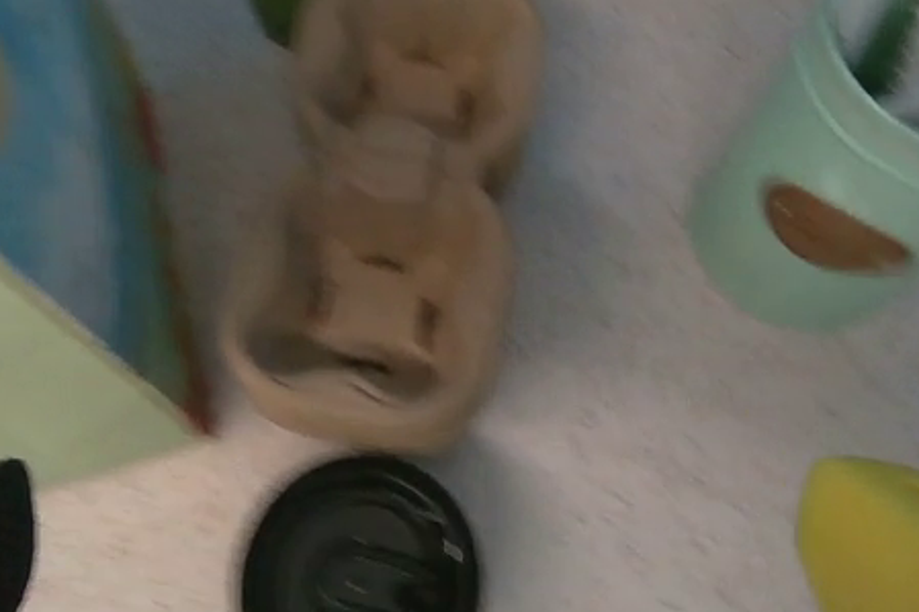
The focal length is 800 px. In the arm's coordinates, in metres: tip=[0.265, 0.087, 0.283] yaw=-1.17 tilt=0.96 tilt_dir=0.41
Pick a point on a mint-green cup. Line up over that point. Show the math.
Mint-green cup: pixel (832, 203)
Going straight down, the gripper lands at: (410, 593)
Offset right in the image ≈ 0.158 m
Offset up in the image ≈ 0.127 m
Image right, in the arm's axes = (cos(yaw), sin(yaw)) = (cos(-1.17), sin(-1.17)) = (0.390, -0.921)
Image up, in the arm's axes = (-sin(yaw), cos(yaw)) = (0.921, 0.390)
Move = offset right * image right + offset up * image up = 0.158 * (0.390, -0.921) + 0.127 * (0.921, 0.390) = (0.179, -0.096) m
Goal = tip + move = (0.265, 0.087) + (0.179, -0.096) = (0.444, -0.009) m
Distance to move = sqrt(0.179^2 + (-0.096)^2) = 0.203 m
Lined up before moving (within 0.02 m)? 0.203 >= 0.02, so no
